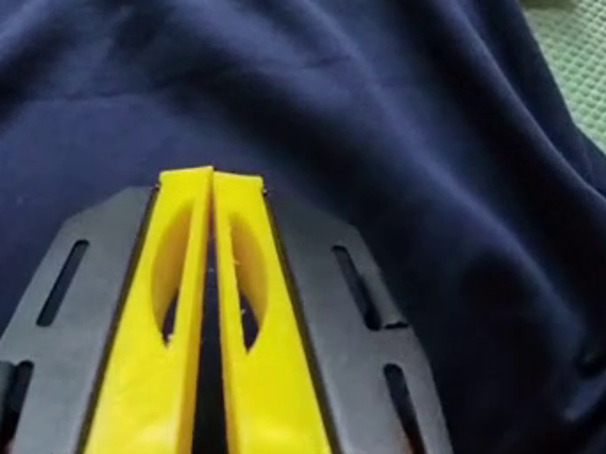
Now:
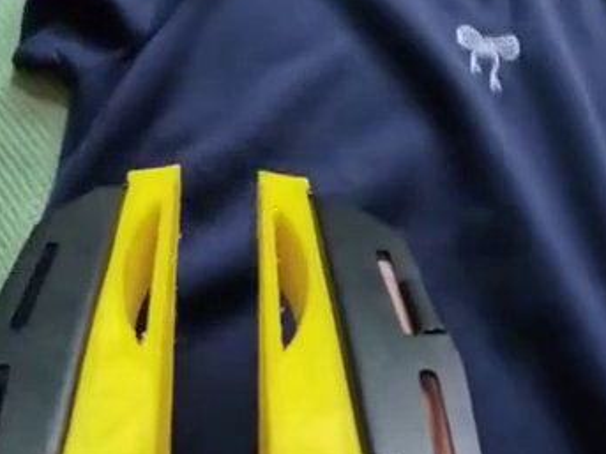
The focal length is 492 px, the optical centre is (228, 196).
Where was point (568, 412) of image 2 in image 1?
[271, 144]
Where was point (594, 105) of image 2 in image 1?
out of view
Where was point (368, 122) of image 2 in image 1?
out of view
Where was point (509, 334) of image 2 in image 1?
[184, 99]
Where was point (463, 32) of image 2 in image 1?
out of view
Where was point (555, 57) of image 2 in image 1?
out of view
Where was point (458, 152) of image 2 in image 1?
out of view
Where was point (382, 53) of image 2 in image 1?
out of view
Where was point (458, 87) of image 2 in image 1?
out of view
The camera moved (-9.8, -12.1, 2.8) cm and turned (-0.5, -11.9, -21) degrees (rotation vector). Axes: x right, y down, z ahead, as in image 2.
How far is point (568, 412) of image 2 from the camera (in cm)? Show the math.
Match in image 1: (271, 144)
Lens distortion: too large to triangulate
Depth ≈ 20.6 cm
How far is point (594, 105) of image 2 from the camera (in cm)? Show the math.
Match in image 1: out of view, so can't triangulate
Depth ≈ 26.4 cm
